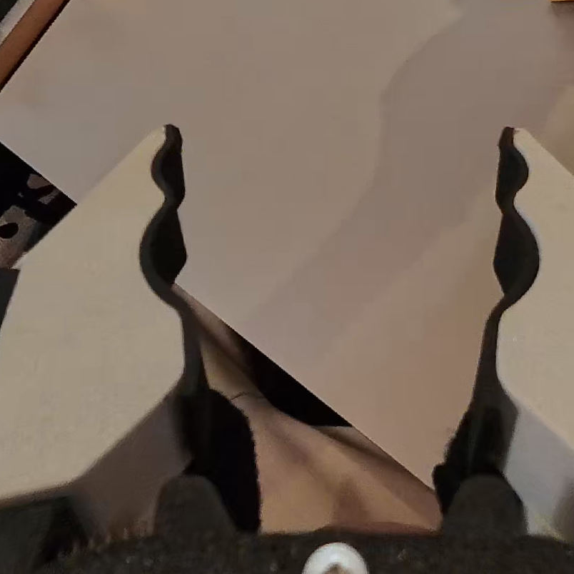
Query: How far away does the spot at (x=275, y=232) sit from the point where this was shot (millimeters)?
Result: Maybe 341mm.
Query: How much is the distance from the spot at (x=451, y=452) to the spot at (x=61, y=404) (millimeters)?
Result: About 180mm.
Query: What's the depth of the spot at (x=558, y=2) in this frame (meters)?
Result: Maybe 0.264m.
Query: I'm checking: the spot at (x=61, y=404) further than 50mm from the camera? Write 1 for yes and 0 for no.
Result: 1
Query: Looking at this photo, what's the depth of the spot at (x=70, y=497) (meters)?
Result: Somewhere near 0.068m.
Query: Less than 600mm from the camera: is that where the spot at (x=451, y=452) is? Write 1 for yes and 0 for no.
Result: 1
